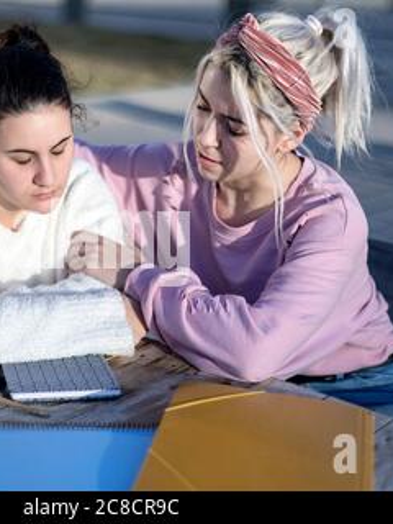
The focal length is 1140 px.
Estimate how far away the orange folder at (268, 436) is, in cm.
182.6
